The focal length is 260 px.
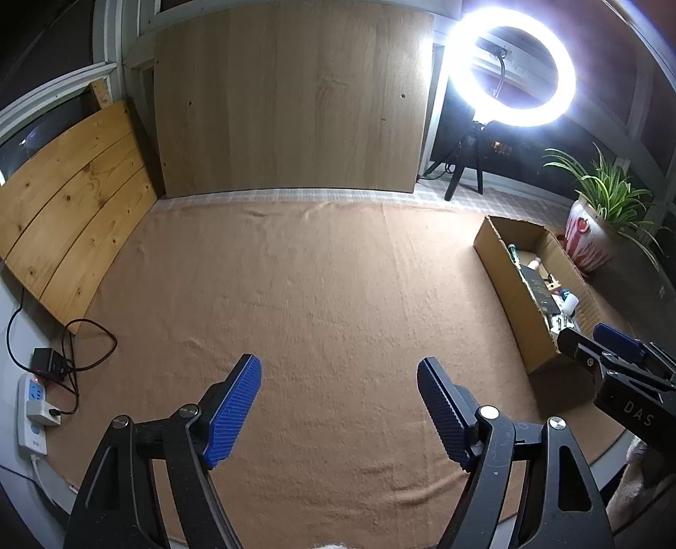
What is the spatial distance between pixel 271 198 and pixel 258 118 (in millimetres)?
165

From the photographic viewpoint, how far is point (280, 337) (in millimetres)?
286

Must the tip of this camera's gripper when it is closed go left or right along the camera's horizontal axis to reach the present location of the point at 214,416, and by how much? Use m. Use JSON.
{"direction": "left", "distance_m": 0.039}

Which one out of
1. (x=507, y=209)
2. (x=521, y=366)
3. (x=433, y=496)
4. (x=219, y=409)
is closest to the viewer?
(x=219, y=409)

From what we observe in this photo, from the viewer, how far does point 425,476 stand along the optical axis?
0.634 feet

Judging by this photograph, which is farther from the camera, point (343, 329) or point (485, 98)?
point (485, 98)

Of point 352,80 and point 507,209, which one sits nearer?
point 352,80

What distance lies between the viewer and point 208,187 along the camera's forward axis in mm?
474

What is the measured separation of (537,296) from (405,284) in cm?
20.7

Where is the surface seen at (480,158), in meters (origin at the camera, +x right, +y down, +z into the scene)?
(0.330, -0.303, 0.491)

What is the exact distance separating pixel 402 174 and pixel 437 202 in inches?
3.77

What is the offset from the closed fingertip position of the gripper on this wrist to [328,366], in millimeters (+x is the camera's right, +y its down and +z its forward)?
(-11, 48, 137)

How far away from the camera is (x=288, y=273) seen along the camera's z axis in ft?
1.138

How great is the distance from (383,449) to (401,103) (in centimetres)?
54.1

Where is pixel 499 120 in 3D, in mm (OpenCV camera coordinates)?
(332, -349, 379)

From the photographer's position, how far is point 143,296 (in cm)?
30.4

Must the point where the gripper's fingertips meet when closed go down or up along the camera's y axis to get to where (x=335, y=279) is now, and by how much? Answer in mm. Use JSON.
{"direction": "up", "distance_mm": 46}

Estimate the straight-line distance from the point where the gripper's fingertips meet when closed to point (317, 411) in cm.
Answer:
13.8

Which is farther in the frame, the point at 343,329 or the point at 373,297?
the point at 373,297

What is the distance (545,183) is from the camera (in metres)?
0.618

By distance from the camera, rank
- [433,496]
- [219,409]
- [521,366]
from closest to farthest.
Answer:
[219,409] → [433,496] → [521,366]

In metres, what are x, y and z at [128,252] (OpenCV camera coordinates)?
(-0.387, -0.065, 0.358)

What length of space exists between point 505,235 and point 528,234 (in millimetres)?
63

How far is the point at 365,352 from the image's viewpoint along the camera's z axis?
28.0 cm

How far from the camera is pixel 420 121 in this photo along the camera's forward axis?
0.415m

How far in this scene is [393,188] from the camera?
0.508 m

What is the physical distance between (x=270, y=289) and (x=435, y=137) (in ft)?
1.751
